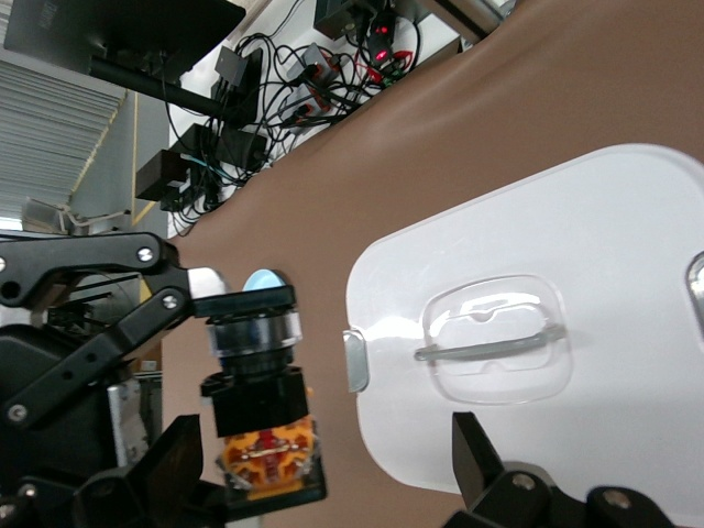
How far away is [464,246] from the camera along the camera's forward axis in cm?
36.8

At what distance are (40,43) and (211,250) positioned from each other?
548 mm

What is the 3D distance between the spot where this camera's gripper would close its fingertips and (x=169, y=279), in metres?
0.083

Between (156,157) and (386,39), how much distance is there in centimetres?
74.6

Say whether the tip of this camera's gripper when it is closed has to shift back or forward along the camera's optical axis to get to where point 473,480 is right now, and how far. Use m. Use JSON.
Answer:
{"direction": "back", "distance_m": 0.043}

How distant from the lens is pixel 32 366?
0.550 feet

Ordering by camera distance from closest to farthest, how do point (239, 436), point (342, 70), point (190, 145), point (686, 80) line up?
point (239, 436)
point (686, 80)
point (342, 70)
point (190, 145)

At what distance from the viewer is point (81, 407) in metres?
0.166

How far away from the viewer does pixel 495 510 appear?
0.092m

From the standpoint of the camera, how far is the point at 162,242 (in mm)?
177

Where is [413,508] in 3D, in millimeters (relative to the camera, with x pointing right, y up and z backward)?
(77, -323, -561)

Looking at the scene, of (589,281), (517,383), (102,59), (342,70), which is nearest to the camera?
(589,281)

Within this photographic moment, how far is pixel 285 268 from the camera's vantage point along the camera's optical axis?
0.833 m

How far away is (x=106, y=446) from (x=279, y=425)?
0.076 metres

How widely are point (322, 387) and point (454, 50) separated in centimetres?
55.1

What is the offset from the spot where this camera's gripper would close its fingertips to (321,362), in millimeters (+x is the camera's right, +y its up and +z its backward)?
(-45, -105, -561)

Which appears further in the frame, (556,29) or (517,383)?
(556,29)

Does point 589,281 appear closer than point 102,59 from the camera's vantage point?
Yes

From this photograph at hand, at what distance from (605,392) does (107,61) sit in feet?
3.382

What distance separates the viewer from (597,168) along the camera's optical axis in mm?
292

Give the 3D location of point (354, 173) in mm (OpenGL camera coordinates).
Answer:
(0, 154, -708)

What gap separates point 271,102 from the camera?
0.927 m

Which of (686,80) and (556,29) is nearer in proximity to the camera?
(686,80)

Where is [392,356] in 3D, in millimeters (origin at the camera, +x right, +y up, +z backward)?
(36, -89, -415)

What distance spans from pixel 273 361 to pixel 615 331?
0.236 m

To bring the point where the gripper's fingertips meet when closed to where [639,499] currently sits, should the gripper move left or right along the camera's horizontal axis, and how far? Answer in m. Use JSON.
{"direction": "right", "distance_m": 0.074}

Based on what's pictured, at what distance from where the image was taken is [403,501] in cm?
57.2
